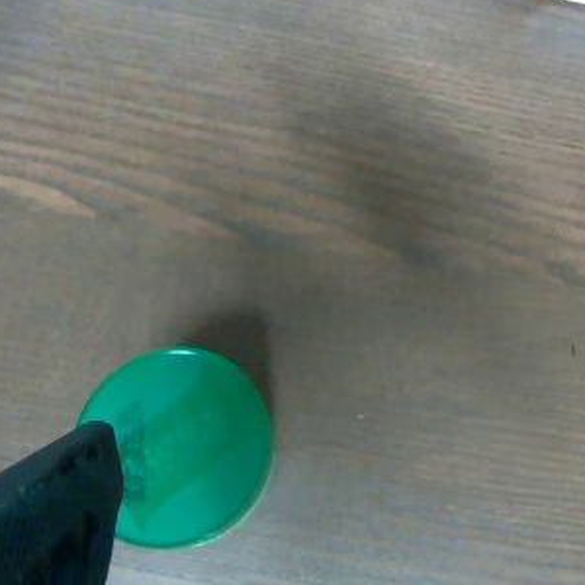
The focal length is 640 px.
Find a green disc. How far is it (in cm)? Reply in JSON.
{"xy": [179, 402], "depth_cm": 21.4}
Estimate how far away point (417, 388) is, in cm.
31.1
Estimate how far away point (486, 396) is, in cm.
31.4
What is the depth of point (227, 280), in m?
0.320
